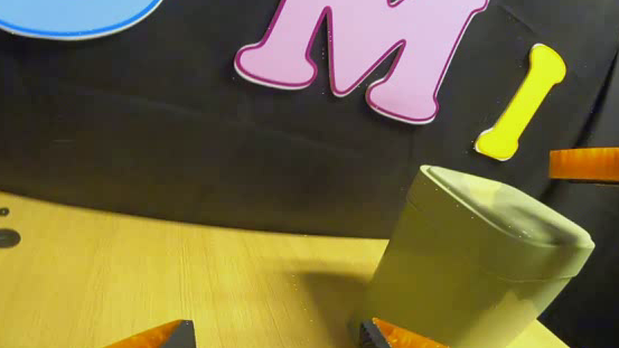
the wooden desktop located at x=116, y=291 depth estimate = 382 mm.
the pale green garbage bin located at x=452, y=291 range from camera = 323 mm.
the wooden desktop located at x=116, y=291 to the pale green garbage bin located at x=452, y=291 straight line = 390 mm.
true distance point x=301, y=123 to point x=146, y=289 = 335 mm.
point x=146, y=289 camera distance = 407 mm.
point x=365, y=57 camera distance = 470 mm.
point x=565, y=82 depth (from camera) = 659 mm.
